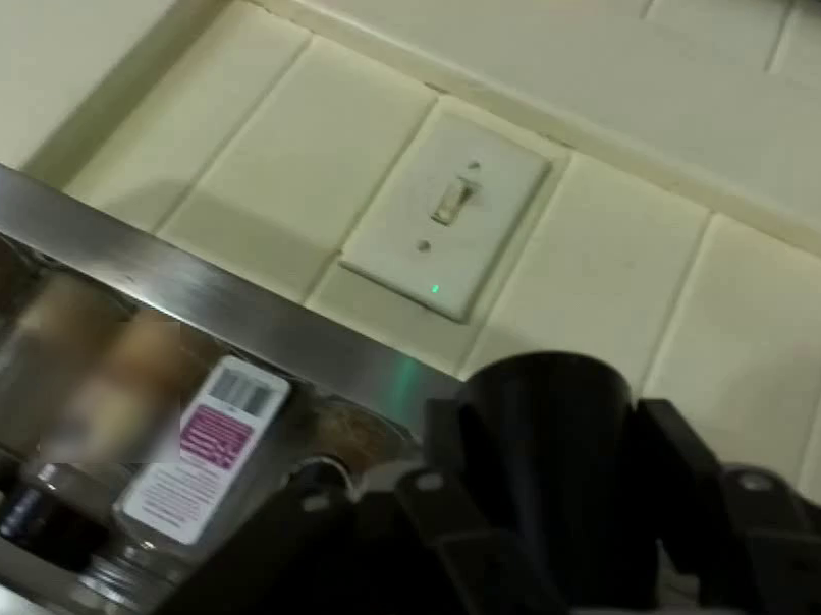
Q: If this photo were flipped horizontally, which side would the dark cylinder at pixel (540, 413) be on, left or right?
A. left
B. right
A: A
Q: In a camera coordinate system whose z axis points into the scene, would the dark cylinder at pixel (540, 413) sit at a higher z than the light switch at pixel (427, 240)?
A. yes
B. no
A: B
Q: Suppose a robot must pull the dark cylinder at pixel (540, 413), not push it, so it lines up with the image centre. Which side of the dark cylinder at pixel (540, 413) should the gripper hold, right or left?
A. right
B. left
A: B
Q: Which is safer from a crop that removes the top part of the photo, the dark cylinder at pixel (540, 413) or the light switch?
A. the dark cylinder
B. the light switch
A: A
